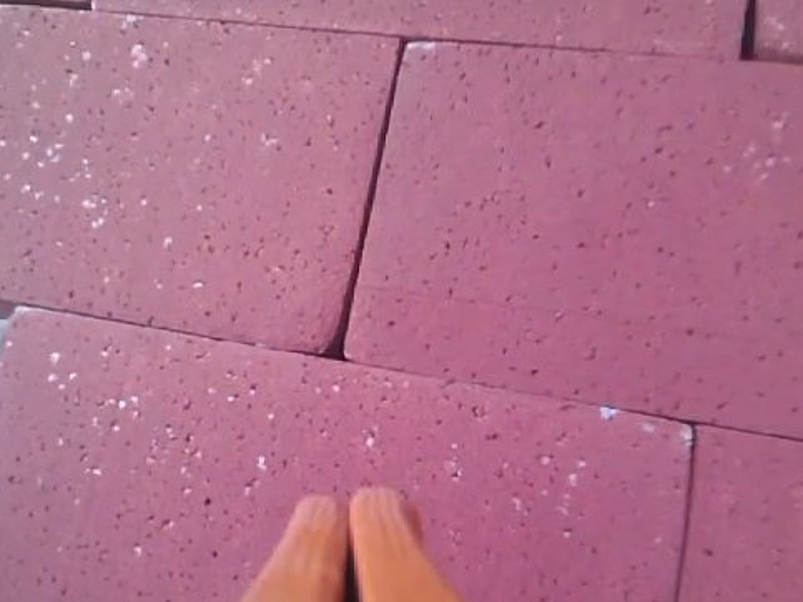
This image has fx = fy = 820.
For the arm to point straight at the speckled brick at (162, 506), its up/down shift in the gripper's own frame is 7.5 centimetres down.
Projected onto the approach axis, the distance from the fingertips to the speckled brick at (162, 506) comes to 13.5 centimetres.
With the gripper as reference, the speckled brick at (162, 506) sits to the left.
